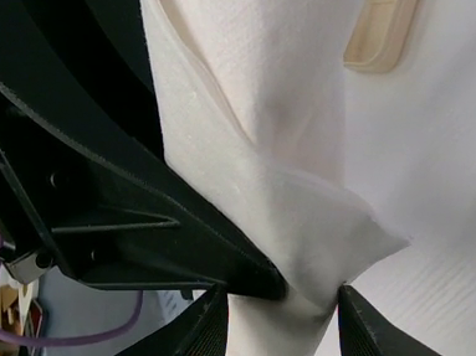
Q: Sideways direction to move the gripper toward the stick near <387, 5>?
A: right
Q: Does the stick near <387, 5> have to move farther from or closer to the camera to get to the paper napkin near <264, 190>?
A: closer
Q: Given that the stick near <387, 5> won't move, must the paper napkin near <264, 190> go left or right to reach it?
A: right
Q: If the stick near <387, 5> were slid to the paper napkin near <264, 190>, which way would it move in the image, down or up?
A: down
